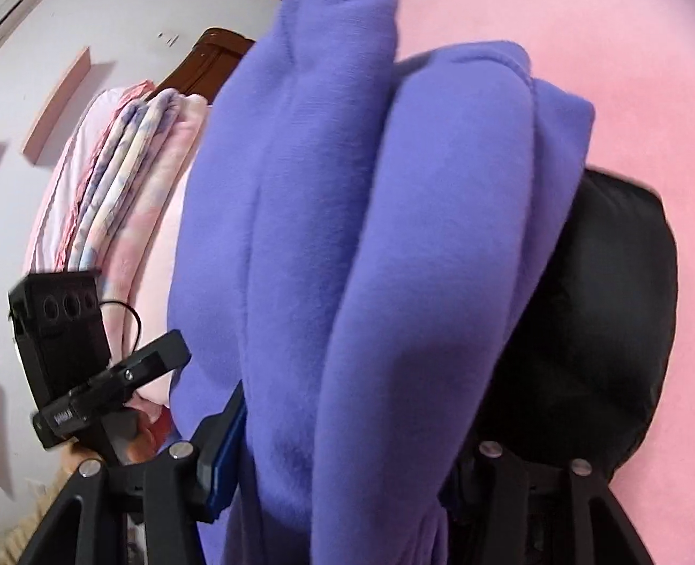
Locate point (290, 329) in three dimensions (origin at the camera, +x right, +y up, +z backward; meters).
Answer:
(-0.014, -0.012, -0.082)

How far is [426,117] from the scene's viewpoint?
7.2cm

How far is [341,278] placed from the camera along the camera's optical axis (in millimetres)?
80

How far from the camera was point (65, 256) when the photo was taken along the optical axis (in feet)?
1.377

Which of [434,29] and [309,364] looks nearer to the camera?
[309,364]

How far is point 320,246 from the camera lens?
80 millimetres

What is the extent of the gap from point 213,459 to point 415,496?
0.054 meters

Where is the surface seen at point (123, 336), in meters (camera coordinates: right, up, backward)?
(-0.411, -0.095, -0.495)

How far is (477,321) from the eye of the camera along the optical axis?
6.3 centimetres

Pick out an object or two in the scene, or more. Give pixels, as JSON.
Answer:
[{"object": "black garment", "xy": [590, 333]}, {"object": "sweatshirt", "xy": [360, 253]}]

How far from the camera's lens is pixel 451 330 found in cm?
6.3

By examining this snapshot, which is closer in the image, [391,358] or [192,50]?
[391,358]

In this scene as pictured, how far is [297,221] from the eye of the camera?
0.263 feet

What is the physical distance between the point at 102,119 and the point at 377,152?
2.204 feet

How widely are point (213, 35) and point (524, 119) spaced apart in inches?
63.00

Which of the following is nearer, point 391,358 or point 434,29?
point 391,358

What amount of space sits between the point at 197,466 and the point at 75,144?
2.201 ft

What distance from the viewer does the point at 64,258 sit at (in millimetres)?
420
